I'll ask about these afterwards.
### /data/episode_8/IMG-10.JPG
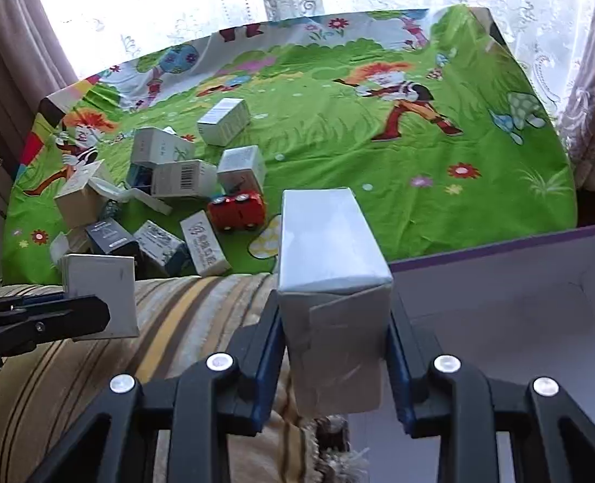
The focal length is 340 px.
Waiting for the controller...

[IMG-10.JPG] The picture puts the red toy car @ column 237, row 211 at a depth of 32 cm.
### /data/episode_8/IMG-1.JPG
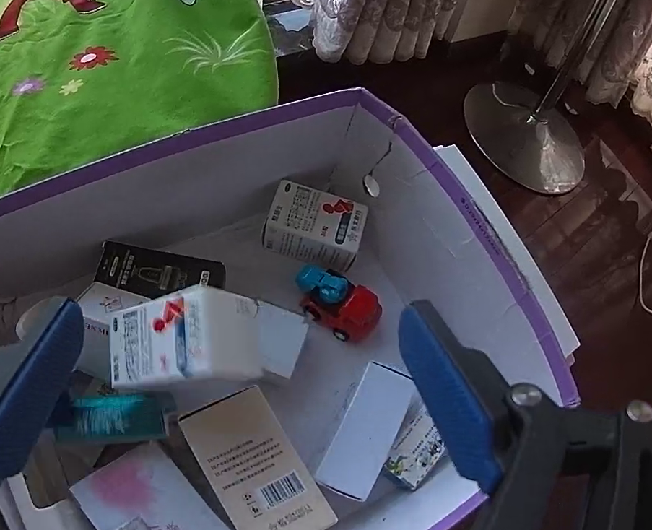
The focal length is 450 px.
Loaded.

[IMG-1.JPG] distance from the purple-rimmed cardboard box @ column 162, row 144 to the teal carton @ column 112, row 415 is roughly 16 cm
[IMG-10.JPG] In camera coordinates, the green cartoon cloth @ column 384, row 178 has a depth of 34 cm.
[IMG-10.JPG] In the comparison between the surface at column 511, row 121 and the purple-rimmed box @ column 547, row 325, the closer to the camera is the purple-rimmed box @ column 547, row 325.
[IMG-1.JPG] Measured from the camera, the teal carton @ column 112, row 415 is 22 cm away.
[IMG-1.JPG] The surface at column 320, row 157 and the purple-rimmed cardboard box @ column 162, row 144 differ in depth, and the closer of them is the purple-rimmed cardboard box @ column 162, row 144.
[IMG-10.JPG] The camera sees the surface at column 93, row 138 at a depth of 57 cm.
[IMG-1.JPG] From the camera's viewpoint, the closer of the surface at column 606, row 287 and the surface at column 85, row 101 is the surface at column 85, row 101.
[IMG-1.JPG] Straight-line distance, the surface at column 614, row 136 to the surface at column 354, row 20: 104 cm.
